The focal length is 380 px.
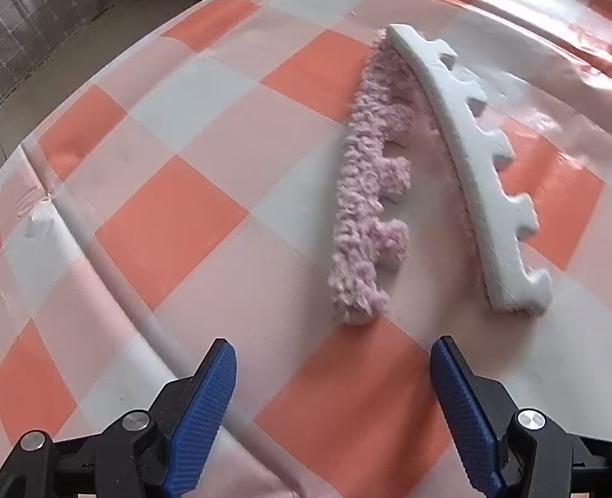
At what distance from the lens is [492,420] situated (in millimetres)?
73

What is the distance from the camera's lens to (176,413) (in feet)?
0.266

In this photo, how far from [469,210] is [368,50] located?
0.111 metres

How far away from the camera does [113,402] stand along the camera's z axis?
127mm

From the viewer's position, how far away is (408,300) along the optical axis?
0.411 ft

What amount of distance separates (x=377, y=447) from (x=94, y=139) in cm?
21.0

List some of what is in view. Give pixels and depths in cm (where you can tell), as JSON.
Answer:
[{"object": "orange-and-white checked tablecloth", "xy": [193, 226], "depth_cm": 15.2}, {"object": "pink fuzzy strip", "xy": [368, 202], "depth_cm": 12.9}, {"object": "grey checked cushion", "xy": [2, 5]}, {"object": "white notched foam strip", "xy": [470, 165], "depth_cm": 12.1}]

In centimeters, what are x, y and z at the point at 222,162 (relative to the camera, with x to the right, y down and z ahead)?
(-3.8, -3.9, 16.4)

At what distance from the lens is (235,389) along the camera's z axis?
12.2cm

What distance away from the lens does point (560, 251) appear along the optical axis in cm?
12.2

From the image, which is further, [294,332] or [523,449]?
[294,332]

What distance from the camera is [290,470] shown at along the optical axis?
0.357 feet

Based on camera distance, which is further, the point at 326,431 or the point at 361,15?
the point at 361,15

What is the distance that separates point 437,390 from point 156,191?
14.2cm

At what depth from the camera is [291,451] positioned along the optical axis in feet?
0.365

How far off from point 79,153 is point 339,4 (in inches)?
7.10

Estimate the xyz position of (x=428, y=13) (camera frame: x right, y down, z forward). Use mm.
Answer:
(68, -137, 181)

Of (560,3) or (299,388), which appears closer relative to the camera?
(299,388)
